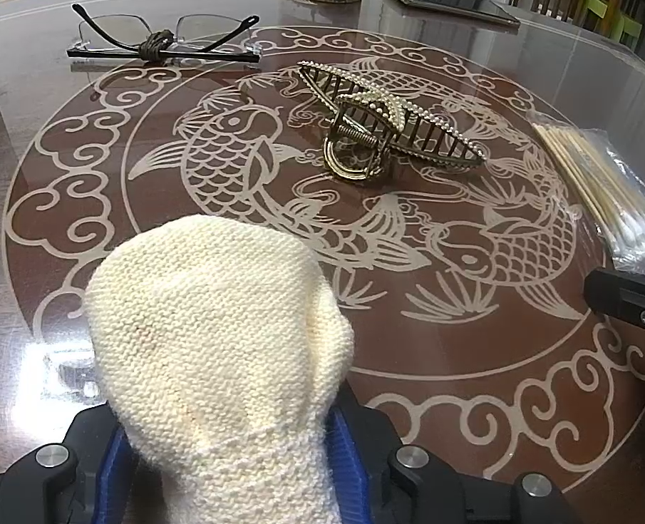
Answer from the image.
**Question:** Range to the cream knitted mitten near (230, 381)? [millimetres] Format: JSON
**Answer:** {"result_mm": 85}

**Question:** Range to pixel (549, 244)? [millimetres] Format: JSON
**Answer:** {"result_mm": 191}

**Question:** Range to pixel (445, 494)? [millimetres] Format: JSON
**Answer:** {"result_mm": 70}

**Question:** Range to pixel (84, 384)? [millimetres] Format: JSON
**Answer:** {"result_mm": 116}

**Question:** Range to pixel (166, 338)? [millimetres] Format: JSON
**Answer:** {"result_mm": 87}

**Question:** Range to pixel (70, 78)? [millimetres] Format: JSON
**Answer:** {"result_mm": 229}

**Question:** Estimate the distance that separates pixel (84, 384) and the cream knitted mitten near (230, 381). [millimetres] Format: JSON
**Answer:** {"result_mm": 64}

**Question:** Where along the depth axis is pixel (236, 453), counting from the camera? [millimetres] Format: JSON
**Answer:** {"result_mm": 79}

